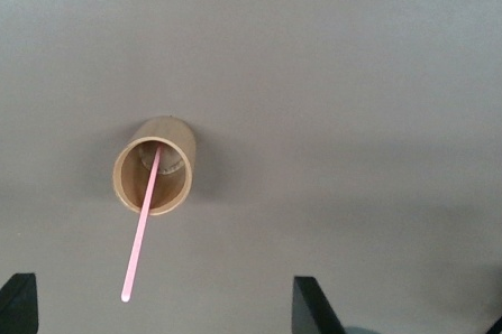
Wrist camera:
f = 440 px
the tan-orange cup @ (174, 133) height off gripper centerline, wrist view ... 1.8cm up
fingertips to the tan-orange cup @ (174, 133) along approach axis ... 30.5cm
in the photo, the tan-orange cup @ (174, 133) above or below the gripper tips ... above
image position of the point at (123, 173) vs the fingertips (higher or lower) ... higher
